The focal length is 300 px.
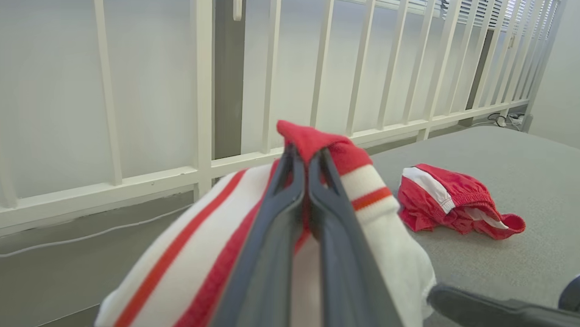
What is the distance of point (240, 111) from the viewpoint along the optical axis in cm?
101.4

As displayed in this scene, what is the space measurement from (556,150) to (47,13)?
145.8 centimetres

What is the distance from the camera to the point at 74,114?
0.776 m

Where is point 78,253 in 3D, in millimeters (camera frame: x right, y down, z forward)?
(-513, 218, 737)

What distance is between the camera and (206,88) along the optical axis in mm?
714

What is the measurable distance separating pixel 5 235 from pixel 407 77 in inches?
59.79

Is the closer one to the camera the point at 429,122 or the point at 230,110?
the point at 230,110

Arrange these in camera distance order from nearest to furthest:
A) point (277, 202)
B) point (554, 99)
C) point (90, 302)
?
1. point (277, 202)
2. point (90, 302)
3. point (554, 99)

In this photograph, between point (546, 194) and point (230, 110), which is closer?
point (546, 194)

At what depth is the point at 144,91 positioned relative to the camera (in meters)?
0.857

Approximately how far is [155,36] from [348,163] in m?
0.892

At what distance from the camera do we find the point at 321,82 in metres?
0.918

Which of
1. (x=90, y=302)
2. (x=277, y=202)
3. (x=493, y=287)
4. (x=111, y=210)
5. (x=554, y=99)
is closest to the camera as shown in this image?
(x=277, y=202)

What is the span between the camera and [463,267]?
0.437 metres

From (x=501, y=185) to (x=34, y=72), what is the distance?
1.109m

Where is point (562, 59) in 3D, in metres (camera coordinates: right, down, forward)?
(1.912, -0.723, 1.949)

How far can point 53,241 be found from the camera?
76.1cm

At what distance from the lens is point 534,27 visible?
1880 mm

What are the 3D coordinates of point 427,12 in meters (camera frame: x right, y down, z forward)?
(0.578, -0.633, 1.187)

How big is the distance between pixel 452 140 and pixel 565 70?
1868 mm

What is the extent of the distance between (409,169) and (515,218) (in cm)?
17.1

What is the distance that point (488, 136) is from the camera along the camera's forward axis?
0.963 m

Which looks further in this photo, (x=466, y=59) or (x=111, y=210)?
(x=466, y=59)
